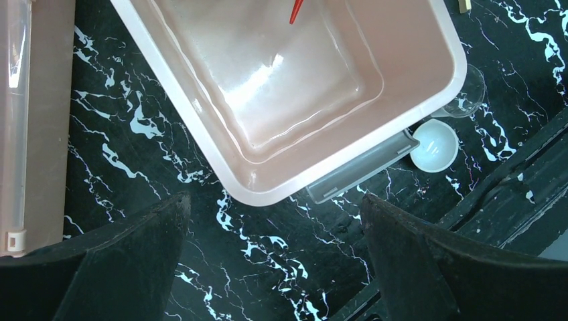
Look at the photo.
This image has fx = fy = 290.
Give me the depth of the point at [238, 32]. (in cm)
33.5 cm
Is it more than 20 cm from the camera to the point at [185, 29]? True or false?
True
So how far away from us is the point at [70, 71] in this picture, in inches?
12.3 in
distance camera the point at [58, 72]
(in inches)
11.3 in
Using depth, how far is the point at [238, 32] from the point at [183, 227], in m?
0.266 m
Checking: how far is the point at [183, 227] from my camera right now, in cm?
14.3 cm
